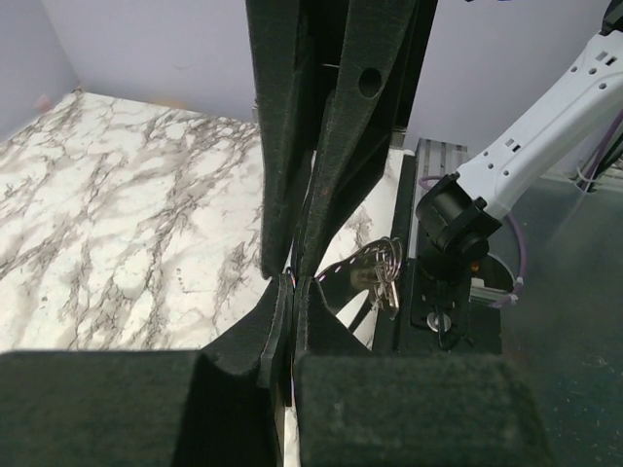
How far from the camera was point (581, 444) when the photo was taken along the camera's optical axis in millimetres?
402

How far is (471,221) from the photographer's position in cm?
41.1

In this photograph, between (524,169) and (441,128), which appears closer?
(524,169)

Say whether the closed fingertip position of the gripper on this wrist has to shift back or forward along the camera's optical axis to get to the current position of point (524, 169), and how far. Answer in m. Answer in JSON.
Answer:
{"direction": "forward", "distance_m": 0.241}

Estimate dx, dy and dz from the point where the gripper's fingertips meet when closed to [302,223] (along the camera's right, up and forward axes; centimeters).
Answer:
(0.2, 2.5, 0.7)

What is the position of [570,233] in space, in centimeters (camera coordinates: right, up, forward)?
(40.6, 0.7, 59.9)

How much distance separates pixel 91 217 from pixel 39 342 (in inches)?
8.03

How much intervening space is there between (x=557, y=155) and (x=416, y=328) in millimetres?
251

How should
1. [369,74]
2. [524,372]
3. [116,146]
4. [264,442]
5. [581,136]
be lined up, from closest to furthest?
[264,442] < [369,74] < [581,136] < [524,372] < [116,146]

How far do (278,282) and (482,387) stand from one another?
10.7 cm

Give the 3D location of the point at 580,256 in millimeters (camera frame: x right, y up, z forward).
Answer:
(401, -27, 569)

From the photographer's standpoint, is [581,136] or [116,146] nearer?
[581,136]

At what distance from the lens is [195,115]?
2.515 feet

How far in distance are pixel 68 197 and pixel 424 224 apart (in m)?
0.55

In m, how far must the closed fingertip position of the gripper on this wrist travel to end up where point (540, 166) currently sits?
0.35

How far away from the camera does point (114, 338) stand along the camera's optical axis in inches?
17.85

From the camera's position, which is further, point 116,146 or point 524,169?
point 116,146

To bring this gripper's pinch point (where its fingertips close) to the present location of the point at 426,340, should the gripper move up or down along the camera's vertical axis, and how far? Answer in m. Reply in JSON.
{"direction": "down", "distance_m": 0.107}

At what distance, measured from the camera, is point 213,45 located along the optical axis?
69.7cm

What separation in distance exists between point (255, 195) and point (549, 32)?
1.675ft

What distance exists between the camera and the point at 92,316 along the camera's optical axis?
470mm

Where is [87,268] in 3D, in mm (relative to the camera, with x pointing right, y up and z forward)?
(-311, -41, 516)

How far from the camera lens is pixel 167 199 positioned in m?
0.61

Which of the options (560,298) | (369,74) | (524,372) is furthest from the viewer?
(560,298)

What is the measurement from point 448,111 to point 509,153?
1.067ft

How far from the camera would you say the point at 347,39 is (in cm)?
12.4

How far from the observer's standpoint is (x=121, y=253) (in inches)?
21.06
